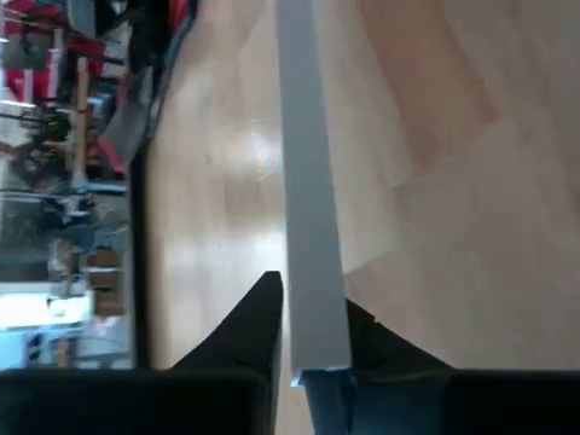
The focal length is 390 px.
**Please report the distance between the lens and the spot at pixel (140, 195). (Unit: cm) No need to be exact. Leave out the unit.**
51

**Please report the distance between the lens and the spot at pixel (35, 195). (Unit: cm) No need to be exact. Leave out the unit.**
301

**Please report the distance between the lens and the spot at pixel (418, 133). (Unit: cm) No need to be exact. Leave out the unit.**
15

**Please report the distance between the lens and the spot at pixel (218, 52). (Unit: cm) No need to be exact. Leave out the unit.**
32

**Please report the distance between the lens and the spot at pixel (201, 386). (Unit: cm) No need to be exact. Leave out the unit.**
3

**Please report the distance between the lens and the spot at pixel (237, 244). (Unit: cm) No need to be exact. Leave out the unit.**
27

